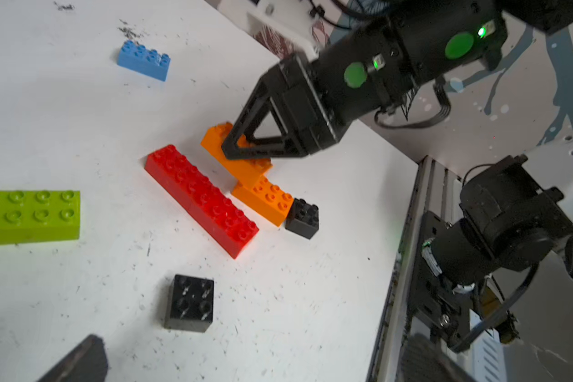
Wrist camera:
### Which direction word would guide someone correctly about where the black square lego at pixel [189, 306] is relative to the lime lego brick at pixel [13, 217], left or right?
right

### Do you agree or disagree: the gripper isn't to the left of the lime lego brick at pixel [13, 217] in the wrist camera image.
agree

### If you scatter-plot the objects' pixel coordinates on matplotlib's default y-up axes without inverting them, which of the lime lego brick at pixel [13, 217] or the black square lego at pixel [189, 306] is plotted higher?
the black square lego

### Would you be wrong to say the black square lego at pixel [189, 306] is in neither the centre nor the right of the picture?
no

